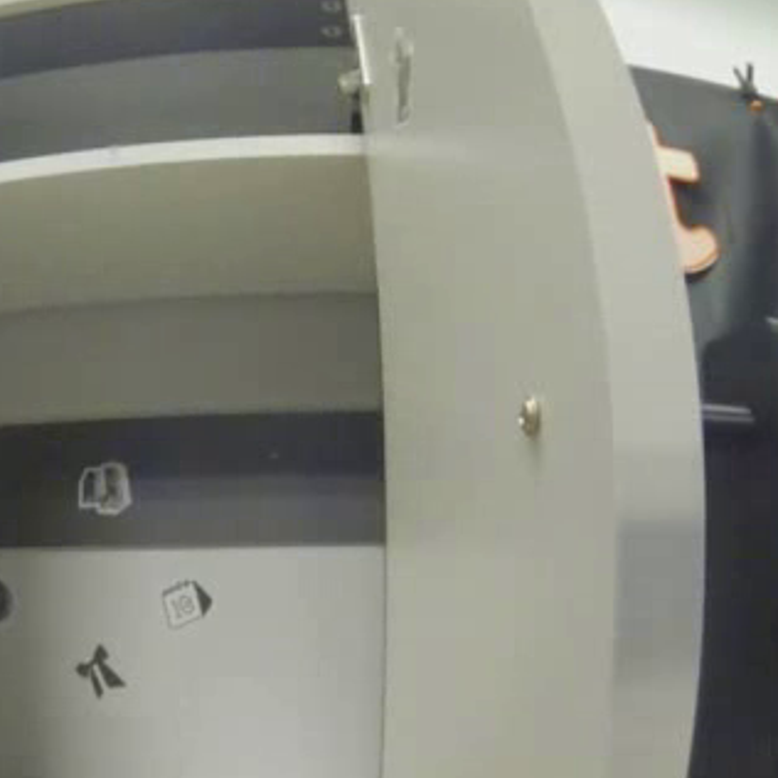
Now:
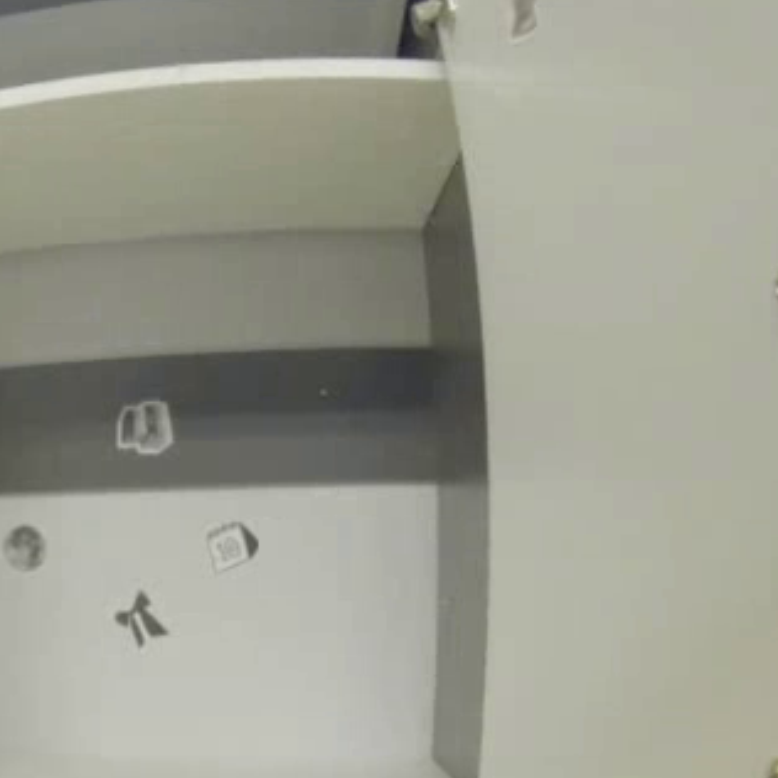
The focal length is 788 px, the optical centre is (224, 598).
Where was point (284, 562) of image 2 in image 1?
[235, 619]
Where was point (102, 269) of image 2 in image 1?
[67, 334]
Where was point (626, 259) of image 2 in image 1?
[458, 353]
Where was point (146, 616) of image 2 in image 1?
[104, 669]
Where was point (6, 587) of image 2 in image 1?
out of view
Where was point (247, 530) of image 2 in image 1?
[200, 588]
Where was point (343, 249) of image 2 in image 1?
[302, 313]
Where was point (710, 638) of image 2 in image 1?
[498, 720]
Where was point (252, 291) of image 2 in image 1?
[207, 355]
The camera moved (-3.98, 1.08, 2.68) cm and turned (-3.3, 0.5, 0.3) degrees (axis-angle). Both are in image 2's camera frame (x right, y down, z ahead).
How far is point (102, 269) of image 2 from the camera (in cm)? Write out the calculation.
In image 1: (67, 334)
Lens distortion: too large to triangulate
Estimated depth ≈ 55.8 cm
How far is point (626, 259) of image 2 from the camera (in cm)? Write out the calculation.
In image 1: (458, 353)
Lens distortion: too large to triangulate
Estimated depth ≈ 15.9 cm
